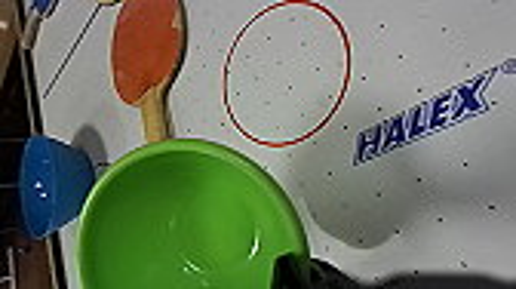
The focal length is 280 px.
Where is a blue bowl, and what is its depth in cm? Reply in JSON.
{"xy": [47, 186], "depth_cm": 48.1}
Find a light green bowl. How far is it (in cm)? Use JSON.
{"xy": [185, 222], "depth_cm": 15.4}
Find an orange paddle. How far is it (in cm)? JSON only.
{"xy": [145, 53], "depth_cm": 35.3}
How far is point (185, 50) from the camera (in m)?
0.316
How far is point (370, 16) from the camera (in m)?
0.192
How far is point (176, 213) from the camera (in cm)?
15.5
